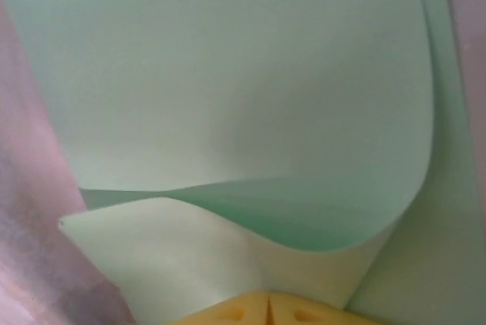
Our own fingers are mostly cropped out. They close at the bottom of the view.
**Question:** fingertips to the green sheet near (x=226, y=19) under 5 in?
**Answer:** Yes.

